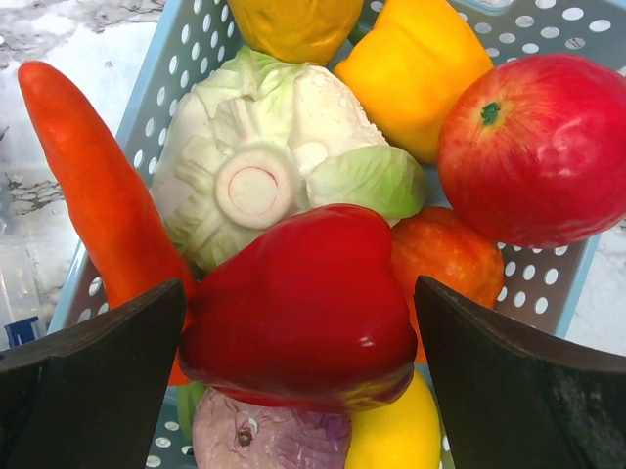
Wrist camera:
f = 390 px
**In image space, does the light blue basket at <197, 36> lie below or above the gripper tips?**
above

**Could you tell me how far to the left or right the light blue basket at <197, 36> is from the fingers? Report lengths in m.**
left: 0.049 m

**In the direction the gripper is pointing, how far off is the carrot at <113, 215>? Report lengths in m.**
roughly 0.009 m

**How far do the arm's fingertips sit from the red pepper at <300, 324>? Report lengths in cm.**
roughly 3.3 cm

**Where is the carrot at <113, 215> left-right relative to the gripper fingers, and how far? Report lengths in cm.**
left: 6.3 cm

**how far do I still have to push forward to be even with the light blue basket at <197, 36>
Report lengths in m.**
roughly 0.106 m

